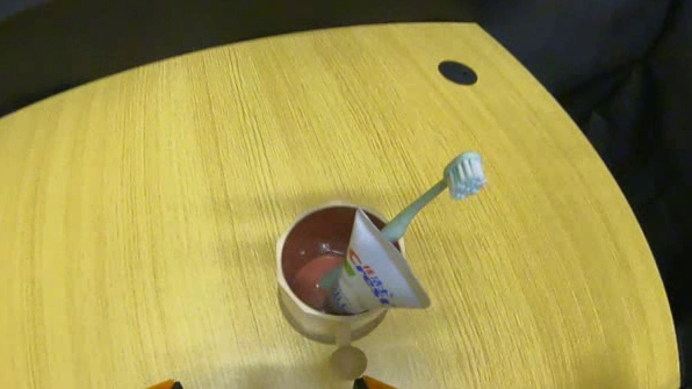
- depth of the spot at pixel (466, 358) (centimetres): 21.7
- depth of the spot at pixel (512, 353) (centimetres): 22.2
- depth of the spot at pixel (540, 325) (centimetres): 23.5
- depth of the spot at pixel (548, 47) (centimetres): 36.7
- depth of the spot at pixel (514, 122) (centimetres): 34.0
